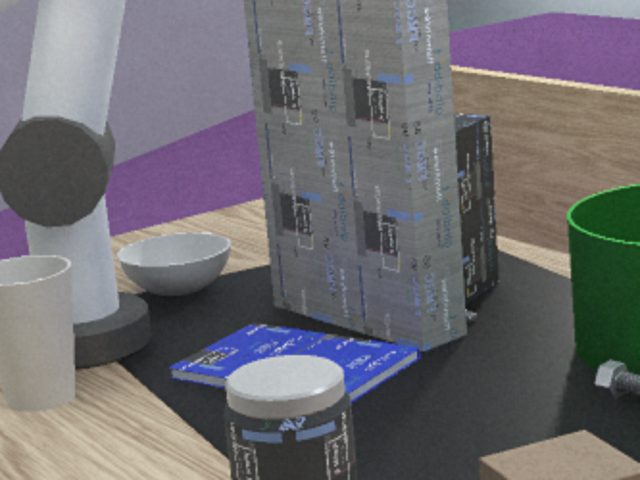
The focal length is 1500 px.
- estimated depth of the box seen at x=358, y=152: 4 feet
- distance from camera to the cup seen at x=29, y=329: 4 feet
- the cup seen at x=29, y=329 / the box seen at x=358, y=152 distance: 1 foot
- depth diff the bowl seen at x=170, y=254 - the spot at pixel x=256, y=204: -1 foot
